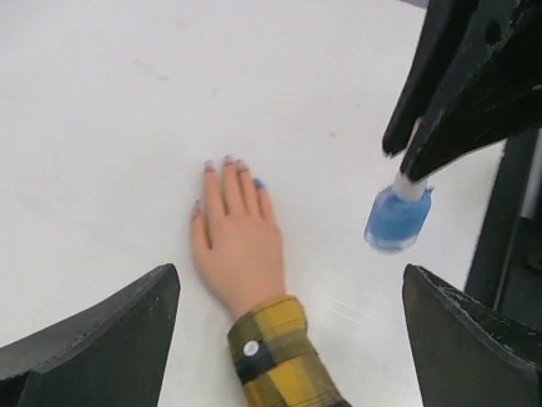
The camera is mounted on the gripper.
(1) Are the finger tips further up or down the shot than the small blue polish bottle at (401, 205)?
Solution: Down
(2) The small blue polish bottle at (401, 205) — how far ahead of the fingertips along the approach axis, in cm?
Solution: 8.1 centimetres
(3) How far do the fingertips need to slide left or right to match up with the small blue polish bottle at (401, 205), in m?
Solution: Right: 0.056 metres
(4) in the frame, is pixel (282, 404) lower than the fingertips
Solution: Yes
